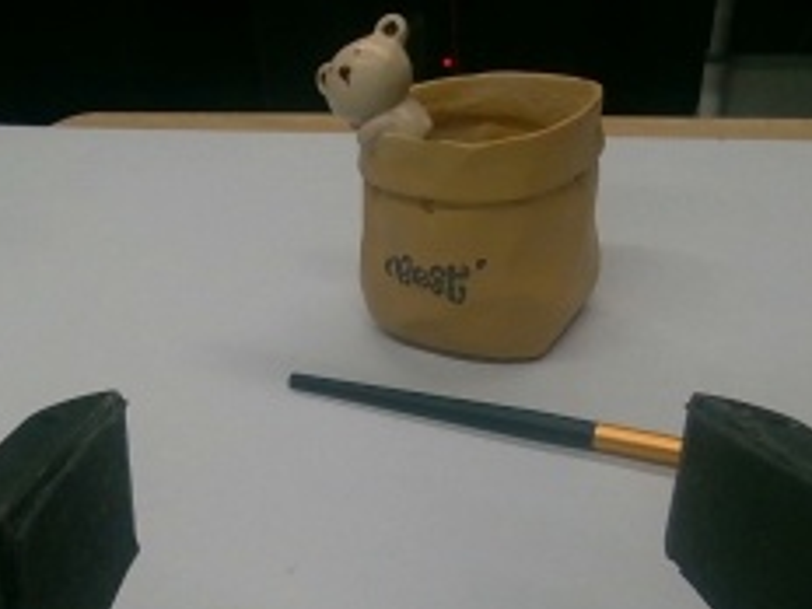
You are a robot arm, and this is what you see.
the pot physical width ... 73 millimeters
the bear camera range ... 226 millimeters
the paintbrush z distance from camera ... 236 millimeters
